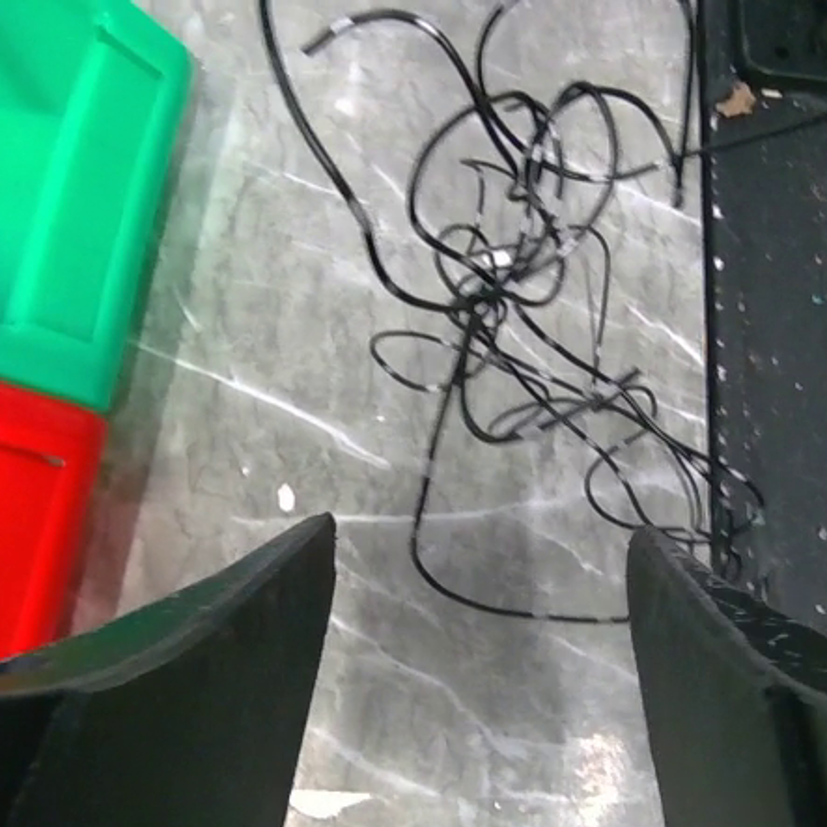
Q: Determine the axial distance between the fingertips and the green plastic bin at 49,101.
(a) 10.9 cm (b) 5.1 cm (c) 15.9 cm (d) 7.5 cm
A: (c) 15.9 cm
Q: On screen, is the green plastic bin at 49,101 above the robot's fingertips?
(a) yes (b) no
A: (a) yes
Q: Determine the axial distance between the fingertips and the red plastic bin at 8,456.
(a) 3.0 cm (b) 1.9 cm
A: (a) 3.0 cm
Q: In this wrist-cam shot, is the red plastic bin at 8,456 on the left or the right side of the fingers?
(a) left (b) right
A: (a) left
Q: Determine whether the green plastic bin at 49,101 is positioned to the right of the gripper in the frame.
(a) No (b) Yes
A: (a) No
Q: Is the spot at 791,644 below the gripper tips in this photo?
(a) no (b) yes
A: (b) yes
